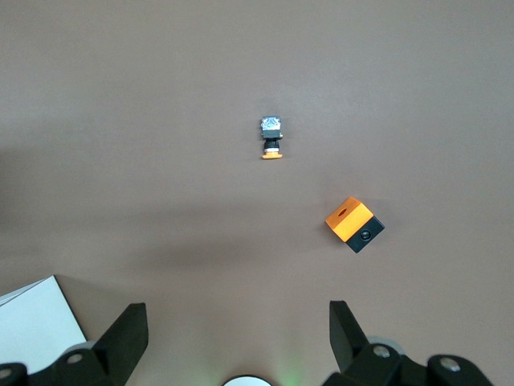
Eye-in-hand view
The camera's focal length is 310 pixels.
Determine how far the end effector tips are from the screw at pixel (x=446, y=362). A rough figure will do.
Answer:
10 cm.
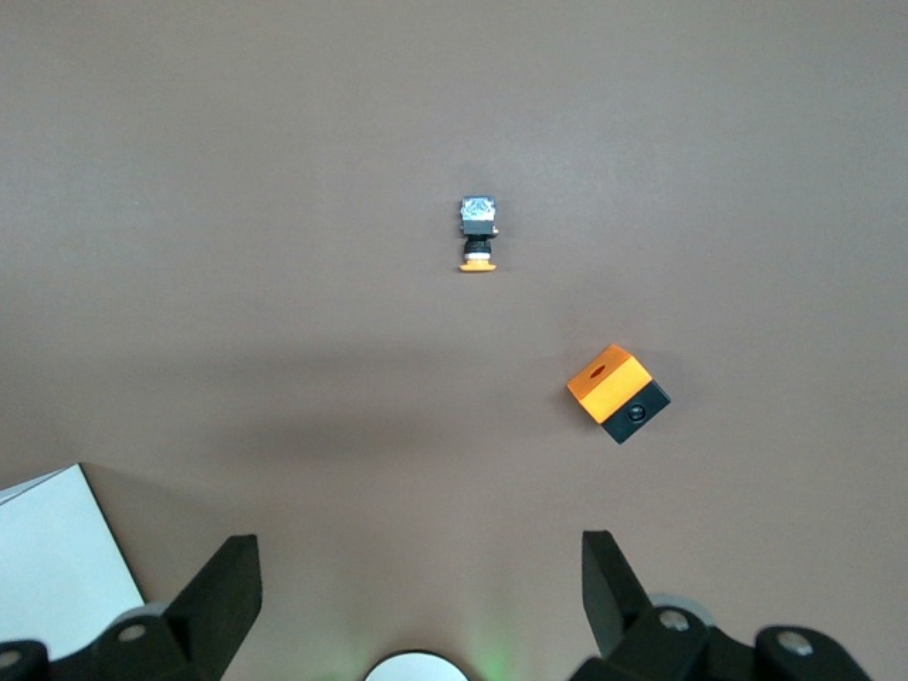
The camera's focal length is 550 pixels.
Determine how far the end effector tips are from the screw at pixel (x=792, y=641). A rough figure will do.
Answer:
10 cm.
